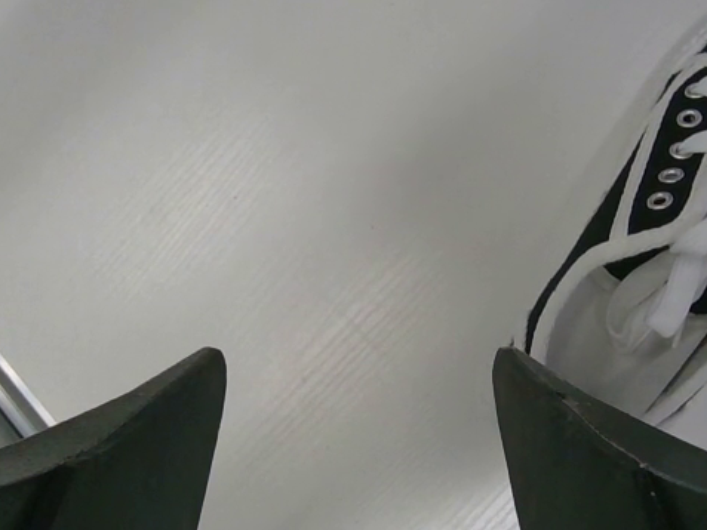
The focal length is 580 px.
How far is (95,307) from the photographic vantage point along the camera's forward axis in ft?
1.16

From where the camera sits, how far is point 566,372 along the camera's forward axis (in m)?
0.27

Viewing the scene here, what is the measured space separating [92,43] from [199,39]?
2.91 inches

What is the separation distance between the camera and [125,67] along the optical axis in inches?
14.42

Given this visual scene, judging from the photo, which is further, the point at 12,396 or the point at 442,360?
the point at 12,396

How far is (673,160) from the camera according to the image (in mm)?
219

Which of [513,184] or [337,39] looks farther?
[337,39]

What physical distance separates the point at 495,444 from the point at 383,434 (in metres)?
0.06

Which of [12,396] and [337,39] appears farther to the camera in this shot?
[12,396]

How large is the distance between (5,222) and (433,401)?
29.1 centimetres

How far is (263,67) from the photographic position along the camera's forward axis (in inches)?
13.54

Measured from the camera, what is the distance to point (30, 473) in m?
0.07

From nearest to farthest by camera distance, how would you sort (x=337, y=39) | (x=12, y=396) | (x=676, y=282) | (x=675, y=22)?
(x=676, y=282), (x=675, y=22), (x=337, y=39), (x=12, y=396)

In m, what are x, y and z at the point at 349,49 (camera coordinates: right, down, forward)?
(-0.002, -0.122, 0.333)

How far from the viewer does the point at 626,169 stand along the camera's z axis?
23.3cm

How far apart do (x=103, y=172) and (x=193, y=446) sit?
0.28m

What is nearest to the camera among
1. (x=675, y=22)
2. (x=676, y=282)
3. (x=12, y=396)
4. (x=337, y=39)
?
(x=676, y=282)

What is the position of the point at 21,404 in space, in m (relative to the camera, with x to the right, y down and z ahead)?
(-0.204, 0.086, 0.358)

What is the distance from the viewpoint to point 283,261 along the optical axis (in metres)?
0.33

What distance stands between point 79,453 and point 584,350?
23.8 cm

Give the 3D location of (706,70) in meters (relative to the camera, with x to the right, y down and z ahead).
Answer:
(0.144, -0.080, 0.234)

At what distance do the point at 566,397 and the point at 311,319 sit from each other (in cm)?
22.2

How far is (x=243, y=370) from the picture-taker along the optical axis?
1.068ft
